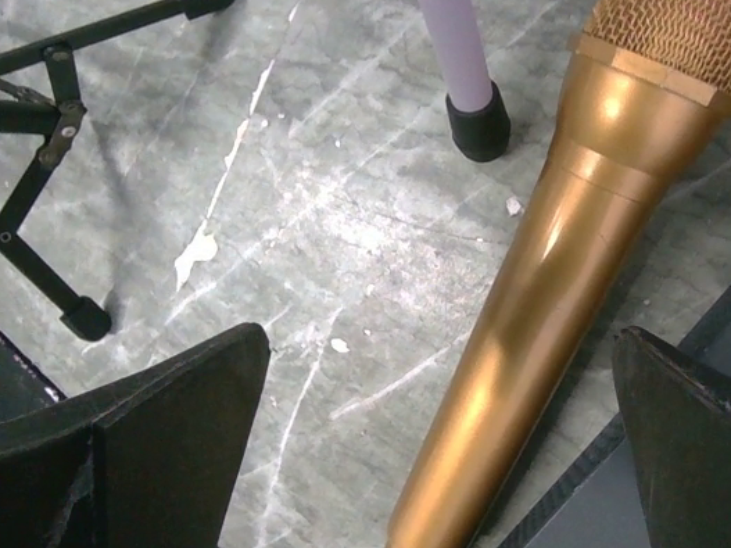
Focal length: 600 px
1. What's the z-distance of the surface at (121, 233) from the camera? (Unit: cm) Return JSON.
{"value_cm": 31.2}
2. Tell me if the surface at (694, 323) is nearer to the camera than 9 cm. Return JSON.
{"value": false}
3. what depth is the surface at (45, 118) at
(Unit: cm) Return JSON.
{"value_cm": 27.8}
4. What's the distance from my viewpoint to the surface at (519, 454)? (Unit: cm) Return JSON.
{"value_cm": 20.1}
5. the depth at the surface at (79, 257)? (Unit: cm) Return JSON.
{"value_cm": 33.0}
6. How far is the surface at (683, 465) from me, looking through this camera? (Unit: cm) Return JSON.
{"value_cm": 9.7}
